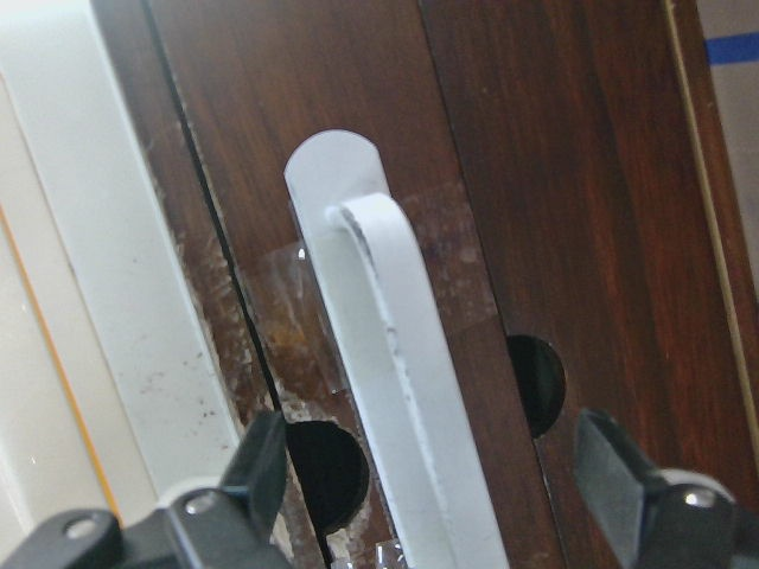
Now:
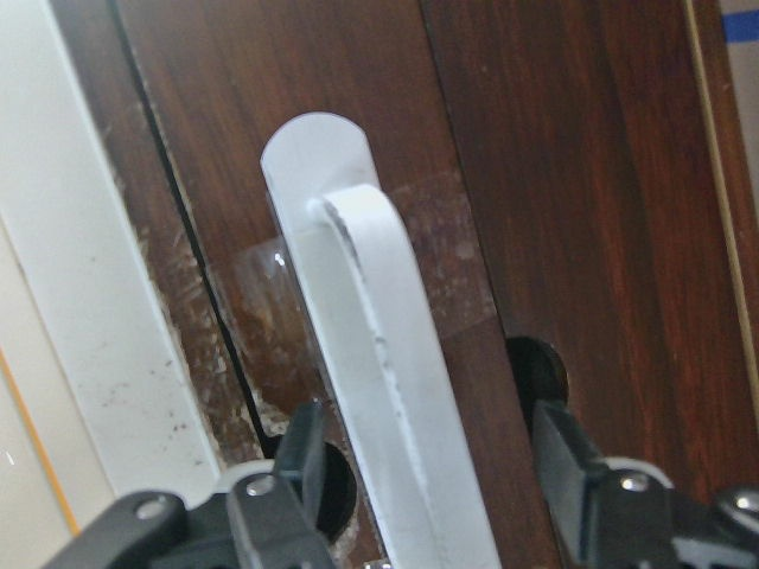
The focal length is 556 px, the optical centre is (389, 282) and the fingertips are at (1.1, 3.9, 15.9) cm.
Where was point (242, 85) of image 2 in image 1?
[268, 107]
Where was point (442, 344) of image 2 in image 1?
[448, 340]
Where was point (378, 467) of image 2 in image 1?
[389, 452]
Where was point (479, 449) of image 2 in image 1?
[483, 440]
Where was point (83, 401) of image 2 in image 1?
[123, 388]
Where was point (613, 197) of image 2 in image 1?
[605, 206]
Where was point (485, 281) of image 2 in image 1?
[487, 283]
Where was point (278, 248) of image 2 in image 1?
[299, 250]
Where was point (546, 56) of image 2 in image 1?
[540, 78]
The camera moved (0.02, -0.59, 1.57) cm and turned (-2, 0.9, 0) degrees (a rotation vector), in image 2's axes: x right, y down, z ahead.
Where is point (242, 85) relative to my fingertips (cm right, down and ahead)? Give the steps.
Match in image 1: (268, 107)
Lens distortion: small
Corrected for the turn = (268, 107) rotated by (2, -0.9, 0) degrees = (257, 85)
Shift in x = 257 - 242 = 15 px
Pixels from centre = 257 - 389 = -132 px
Depth = (focal length × move right - pixels from centre × move ahead) / shift = (556 × 0.02 - (-132) × 1.57) / 15 = (11.12 - (-207.24)) / 15 = 218.36 / 15 = 14.6 cm
Right of the camera = (x - centre x) × depth / focal length = (242 - 389) × 14.6 / 556 = -3.9 cm
Down from the camera = (y - centre y) × depth / focal length = (85 - 282) × 14.6 / 556 = -5.2 cm
Offset = (right, down, depth) - fingertips = (-3.9, -5.2, 14.6) - (1.1, 3.9, 15.9) = (-5.0, -9.1, -1.3) cm
If I closed now, would that point be between the fingertips? no
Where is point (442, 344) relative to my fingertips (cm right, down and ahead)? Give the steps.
Match in image 1: (448, 340)
Lens distortion: small
Corrected for the turn = (448, 340) rotated by (2, -0.9, 0) degrees = (439, 320)
Shift in y = 320 - 344 = -24 px
Pixels from centre = 320 - 282 = 38 px
Depth = (focal length × move down - pixels from centre × move ahead) / shift = (556 × (-0.59) - 38 × 1.57) / (-24) = (-328.04 - 59.66) / (-24) = -387.7 / (-24) = 16.2 cm
Right of the camera = (x - centre x) × depth / focal length = (442 - 389) × 16.2 / 556 = 1.5 cm
Down from the camera = (y - centre y) × depth / focal length = (344 - 282) × 16.2 / 556 = 1.8 cm
Offset = (right, down, depth) - fingertips = (1.5, 1.8, 16.2) - (1.1, 3.9, 15.9) = (0.4, -2.1, 0.3) cm
If I closed now, would that point be between the fingertips? no
